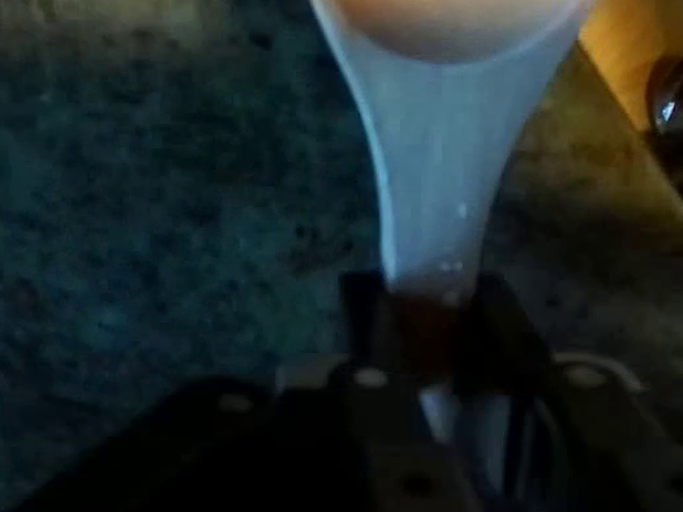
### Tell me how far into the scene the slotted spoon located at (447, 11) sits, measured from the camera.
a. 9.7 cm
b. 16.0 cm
b

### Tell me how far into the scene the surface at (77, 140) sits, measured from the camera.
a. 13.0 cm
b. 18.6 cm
b

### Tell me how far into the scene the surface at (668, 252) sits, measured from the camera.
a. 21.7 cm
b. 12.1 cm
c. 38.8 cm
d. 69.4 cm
a

